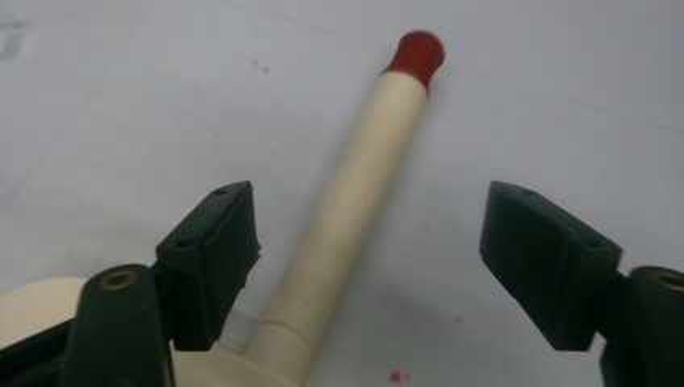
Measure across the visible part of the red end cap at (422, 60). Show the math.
Actual size ≈ 2.0 cm
Edges: (398, 49), (437, 67)
Size in the image = √((437 − 398)² + (67 − 49)²) = 43 px
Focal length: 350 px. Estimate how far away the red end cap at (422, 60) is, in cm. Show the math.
Distance = focal length × actual size ÷ size in the image = 350 × 2.0 ÷ 43 = 16.3 cm
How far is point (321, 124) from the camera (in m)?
0.15
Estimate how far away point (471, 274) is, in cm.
13.6
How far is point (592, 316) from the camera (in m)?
0.07
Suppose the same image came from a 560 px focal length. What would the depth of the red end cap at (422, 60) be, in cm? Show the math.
Distance = focal length × actual size ÷ size in the image = 560 × 2.0 ÷ 43 = 26.0 cm
